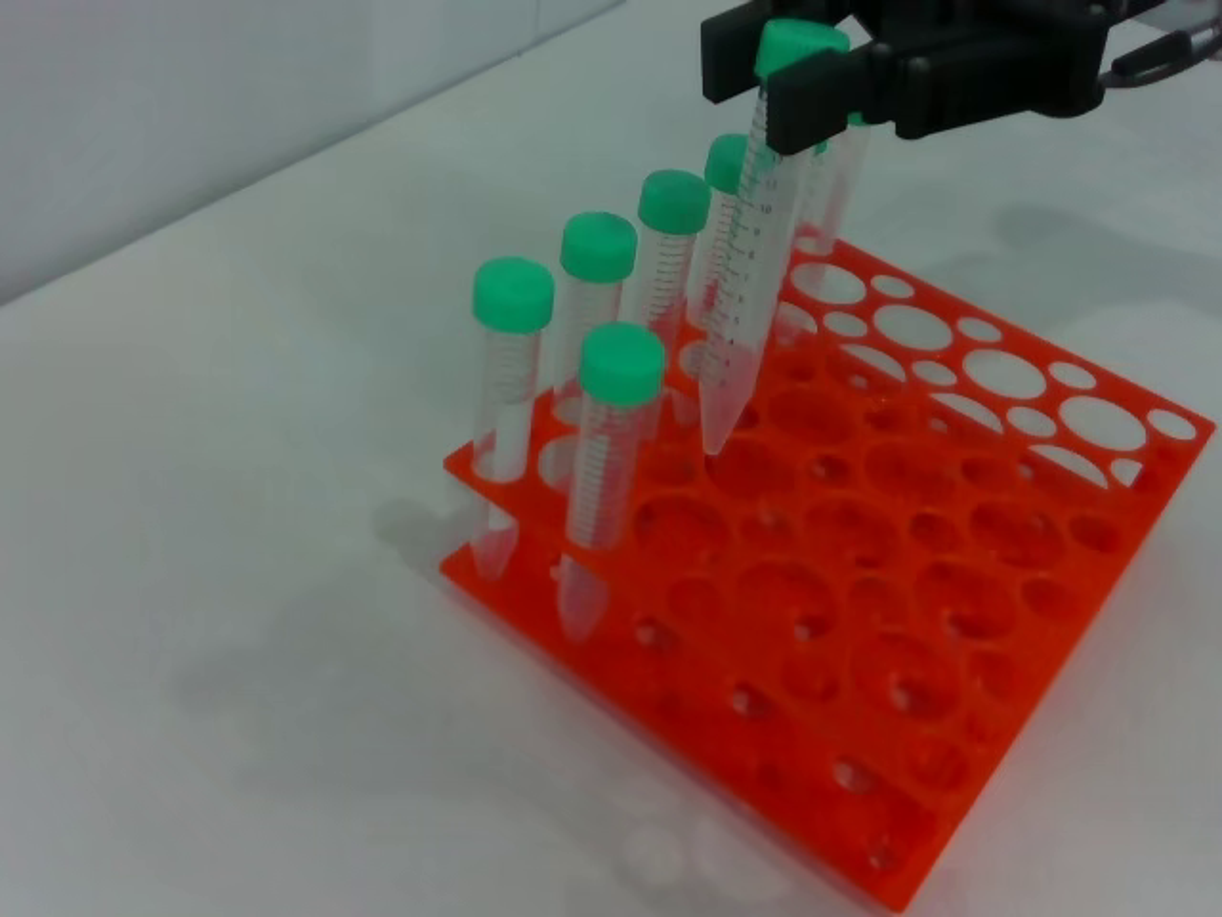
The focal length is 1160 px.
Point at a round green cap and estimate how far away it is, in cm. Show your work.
Position in the image: (621, 354)
Edges: (581, 364), (663, 364)
Size in pixels = 663 − 581 = 82 px
Real size ≈ 1.9 cm
Distance from the camera = focal length × real size / size in pixels = 1160 × 1.9 / 82 = 26.9 cm
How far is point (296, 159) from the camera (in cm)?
54.3
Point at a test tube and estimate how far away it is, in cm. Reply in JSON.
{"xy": [516, 291], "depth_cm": 28.3}
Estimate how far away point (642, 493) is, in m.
0.336
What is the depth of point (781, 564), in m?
0.326
